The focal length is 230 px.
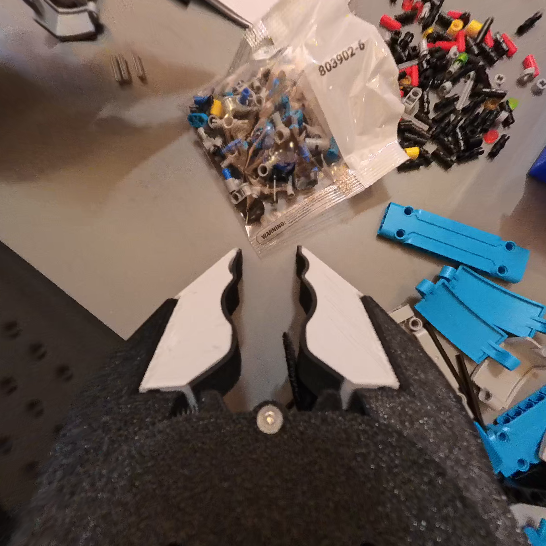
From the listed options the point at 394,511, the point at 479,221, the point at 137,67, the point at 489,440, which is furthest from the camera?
the point at 137,67

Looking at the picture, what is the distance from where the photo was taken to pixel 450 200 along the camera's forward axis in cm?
15.6

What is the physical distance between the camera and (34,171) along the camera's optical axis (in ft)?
0.563

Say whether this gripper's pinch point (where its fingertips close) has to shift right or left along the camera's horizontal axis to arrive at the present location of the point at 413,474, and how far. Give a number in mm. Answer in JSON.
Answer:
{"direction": "right", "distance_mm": 27}

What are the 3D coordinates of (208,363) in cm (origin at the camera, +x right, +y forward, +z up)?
(-1.9, 6.8, -2.7)

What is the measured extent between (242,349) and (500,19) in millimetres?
301

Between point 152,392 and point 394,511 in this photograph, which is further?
point 152,392

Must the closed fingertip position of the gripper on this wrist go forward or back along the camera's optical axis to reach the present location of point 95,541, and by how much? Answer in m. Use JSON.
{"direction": "back", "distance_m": 0.116}

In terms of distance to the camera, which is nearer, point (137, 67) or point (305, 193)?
point (305, 193)

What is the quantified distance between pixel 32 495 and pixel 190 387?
0.153 metres

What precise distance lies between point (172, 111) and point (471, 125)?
21.3 cm

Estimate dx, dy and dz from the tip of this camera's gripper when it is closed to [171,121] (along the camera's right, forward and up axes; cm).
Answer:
(-7.5, 2.0, 9.9)

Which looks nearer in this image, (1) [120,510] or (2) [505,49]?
(1) [120,510]

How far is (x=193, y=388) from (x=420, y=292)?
0.434 ft

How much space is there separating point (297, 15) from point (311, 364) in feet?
0.583

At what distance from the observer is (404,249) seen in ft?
0.504

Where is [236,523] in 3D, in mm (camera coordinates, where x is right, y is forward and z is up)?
(-6, 38, -42)

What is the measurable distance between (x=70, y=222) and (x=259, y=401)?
7.19 inches

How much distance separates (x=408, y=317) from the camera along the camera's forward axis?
0.141 metres

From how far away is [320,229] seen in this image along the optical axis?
158mm

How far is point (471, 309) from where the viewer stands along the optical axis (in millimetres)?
140

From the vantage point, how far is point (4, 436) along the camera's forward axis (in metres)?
0.129

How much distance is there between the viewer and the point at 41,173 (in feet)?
0.562

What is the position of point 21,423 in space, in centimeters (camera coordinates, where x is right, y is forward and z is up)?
(-14.3, 13.0, -8.5)

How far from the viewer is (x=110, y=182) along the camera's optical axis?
0.168 m

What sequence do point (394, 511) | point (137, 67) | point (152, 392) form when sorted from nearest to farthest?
1. point (394, 511)
2. point (152, 392)
3. point (137, 67)

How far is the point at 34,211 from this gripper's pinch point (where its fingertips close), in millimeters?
177
